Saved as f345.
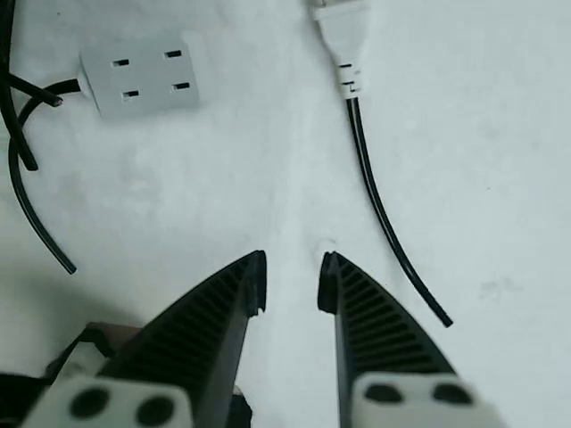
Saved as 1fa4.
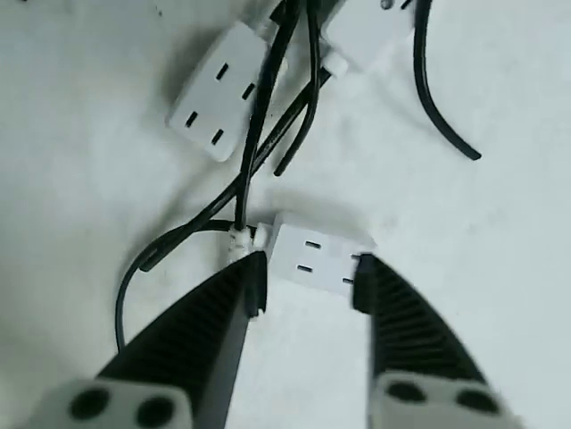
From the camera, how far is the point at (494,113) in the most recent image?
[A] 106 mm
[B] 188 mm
B
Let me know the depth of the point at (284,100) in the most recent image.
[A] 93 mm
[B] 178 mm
B
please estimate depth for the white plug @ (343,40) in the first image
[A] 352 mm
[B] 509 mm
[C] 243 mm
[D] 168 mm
D
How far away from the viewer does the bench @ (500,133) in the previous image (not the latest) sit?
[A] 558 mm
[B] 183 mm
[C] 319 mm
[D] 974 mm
B
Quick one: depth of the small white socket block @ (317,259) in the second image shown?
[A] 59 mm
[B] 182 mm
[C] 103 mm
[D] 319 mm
B
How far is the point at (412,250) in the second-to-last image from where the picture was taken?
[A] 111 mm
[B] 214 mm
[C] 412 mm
B
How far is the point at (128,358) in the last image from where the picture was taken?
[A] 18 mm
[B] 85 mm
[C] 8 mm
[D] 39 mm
B
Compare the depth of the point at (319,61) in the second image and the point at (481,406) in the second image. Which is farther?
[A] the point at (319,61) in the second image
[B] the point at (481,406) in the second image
A
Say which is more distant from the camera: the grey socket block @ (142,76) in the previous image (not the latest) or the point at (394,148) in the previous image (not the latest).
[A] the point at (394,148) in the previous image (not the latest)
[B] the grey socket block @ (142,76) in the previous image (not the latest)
A
